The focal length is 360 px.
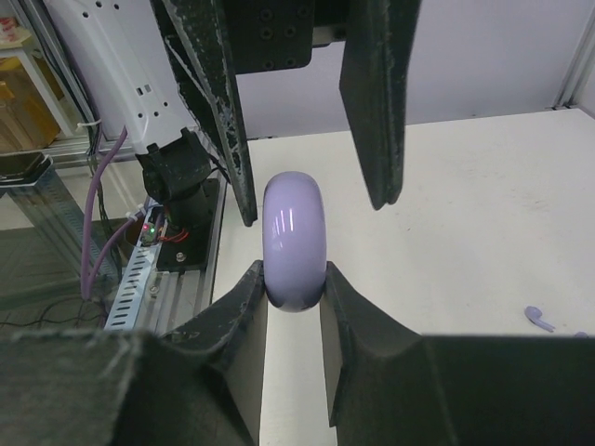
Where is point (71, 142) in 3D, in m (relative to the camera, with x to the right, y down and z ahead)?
(-0.499, -0.182, 0.785)

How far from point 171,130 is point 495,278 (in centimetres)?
43.8

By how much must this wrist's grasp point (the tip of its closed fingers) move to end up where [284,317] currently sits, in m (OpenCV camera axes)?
(-0.015, 0.091, 0.278)

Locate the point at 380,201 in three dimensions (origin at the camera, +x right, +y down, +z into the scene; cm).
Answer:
(2.9, -0.9, 12.8)

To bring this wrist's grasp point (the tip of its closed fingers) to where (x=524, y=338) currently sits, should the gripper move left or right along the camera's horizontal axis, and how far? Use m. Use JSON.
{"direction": "right", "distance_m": 0.023}

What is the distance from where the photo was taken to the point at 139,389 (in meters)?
0.04

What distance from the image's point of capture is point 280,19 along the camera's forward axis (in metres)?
0.15

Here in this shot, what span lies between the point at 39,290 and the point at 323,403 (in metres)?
0.85

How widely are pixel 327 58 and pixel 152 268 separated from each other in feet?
1.67

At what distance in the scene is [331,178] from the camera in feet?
2.02

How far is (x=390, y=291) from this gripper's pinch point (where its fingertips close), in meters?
0.32

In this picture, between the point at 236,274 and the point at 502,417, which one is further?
the point at 236,274

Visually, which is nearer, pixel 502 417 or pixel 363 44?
pixel 502 417

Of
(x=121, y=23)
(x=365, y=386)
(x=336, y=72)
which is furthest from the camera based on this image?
(x=336, y=72)

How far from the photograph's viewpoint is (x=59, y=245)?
3.069 ft

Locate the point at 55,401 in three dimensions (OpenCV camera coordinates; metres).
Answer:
(-0.020, 0.015, 0.030)

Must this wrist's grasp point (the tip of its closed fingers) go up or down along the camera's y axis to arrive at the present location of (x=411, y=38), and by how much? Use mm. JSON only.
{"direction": "up", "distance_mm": 76}

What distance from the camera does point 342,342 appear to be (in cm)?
7.8

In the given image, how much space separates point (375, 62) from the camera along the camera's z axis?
4.47 inches

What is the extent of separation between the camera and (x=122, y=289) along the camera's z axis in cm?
48.7

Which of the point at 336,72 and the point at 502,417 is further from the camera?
the point at 336,72

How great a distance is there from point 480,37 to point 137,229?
72.6 centimetres

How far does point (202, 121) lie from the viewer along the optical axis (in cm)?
14.5

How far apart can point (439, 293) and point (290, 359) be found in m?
0.19

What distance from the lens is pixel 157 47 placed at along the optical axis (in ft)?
1.38

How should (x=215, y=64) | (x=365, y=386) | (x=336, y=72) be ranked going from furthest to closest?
(x=336, y=72) → (x=215, y=64) → (x=365, y=386)

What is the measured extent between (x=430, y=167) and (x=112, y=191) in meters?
0.66
